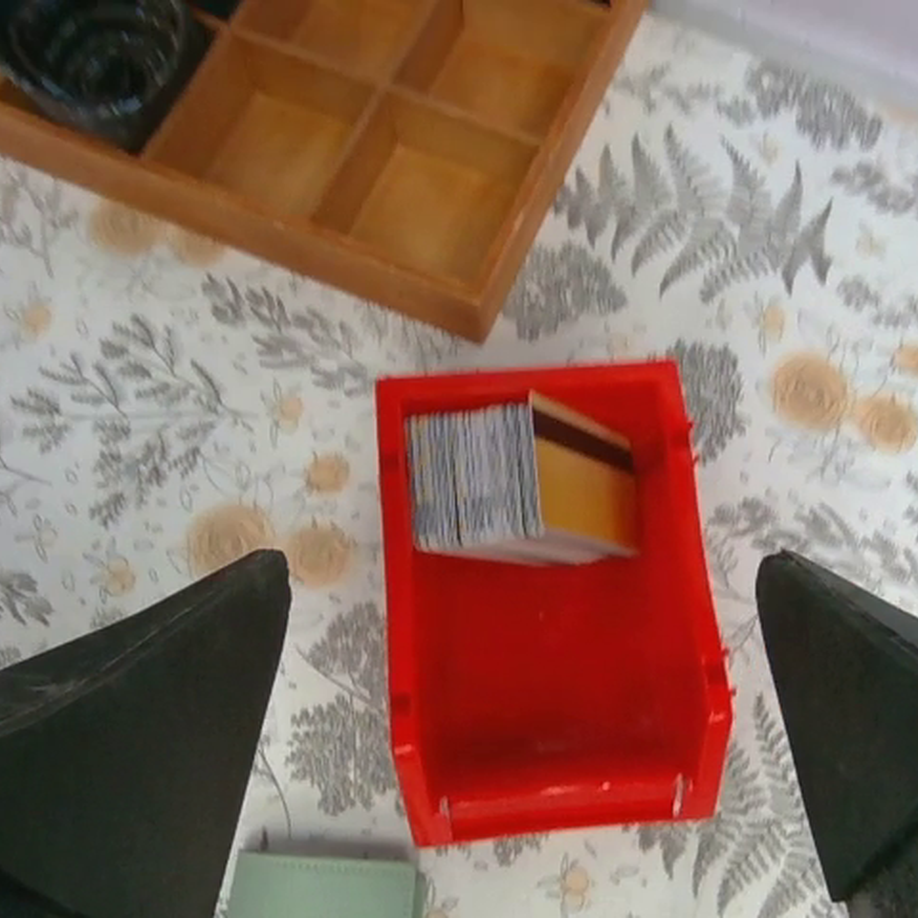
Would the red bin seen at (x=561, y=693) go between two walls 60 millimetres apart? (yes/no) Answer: no
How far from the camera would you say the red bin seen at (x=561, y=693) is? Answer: 36.9 centimetres
